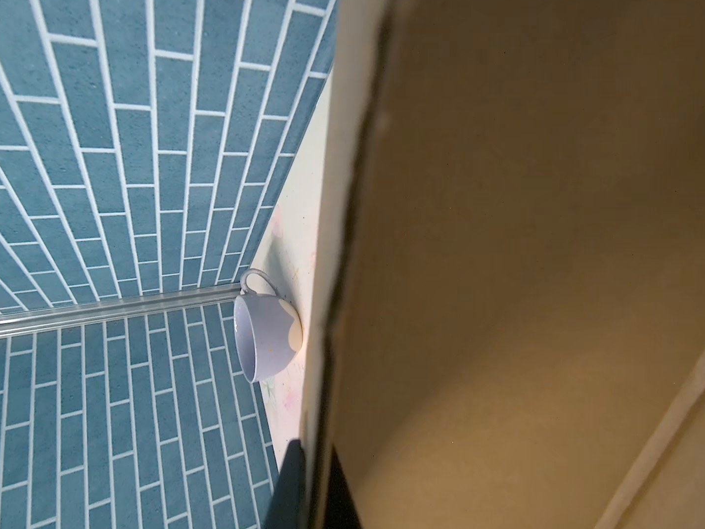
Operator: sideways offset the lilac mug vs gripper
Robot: 0.052m to the left.
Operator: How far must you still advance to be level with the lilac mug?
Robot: 0.300m.
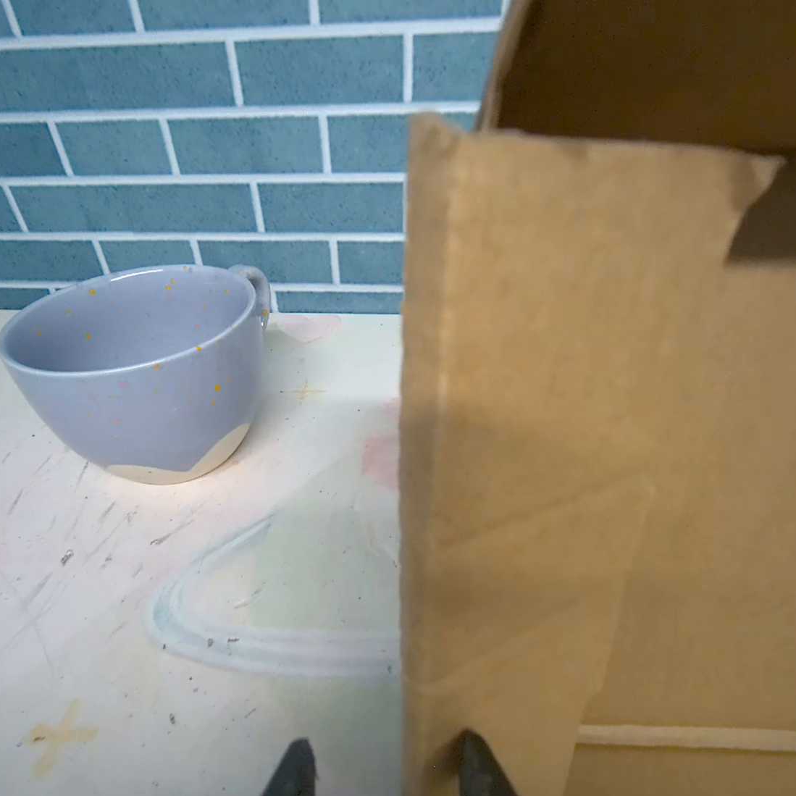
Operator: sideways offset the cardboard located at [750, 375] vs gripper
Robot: 0.073m to the right.
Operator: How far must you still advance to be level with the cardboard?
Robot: 0.032m.
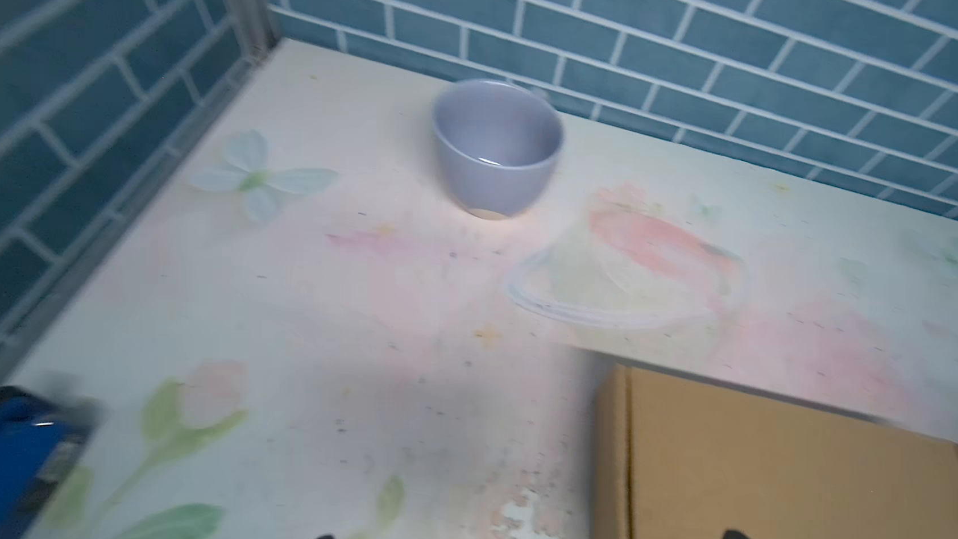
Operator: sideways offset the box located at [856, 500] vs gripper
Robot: 0.214m to the right.
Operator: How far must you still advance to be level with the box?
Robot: 0.110m.
